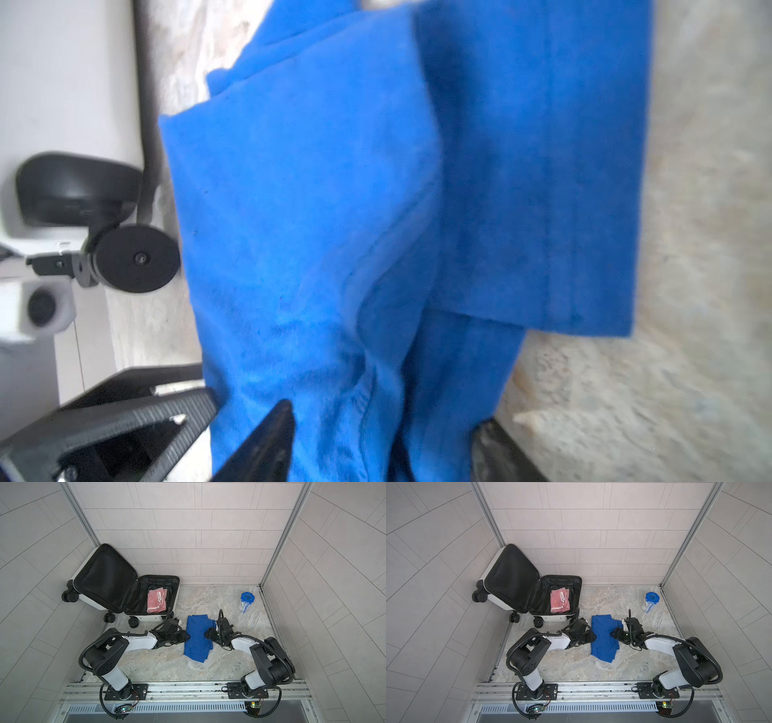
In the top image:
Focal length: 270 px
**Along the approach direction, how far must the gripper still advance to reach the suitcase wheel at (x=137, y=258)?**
157 mm

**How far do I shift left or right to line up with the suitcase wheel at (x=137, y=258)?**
left by 205 mm

